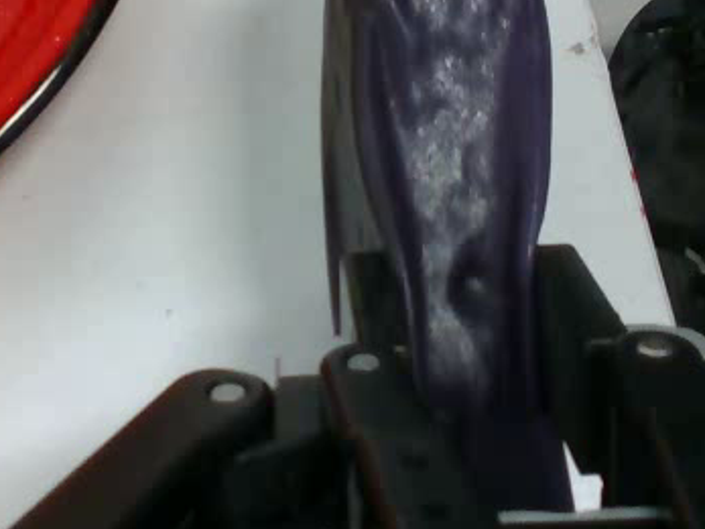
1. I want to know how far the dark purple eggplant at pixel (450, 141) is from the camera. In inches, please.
7.4 in
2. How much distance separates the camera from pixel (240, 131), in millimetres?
276 mm
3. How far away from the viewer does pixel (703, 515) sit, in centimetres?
11.5 cm
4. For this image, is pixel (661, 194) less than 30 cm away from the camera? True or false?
false
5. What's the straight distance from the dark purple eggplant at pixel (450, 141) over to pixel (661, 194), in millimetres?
685 mm
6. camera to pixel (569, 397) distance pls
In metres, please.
0.170 m
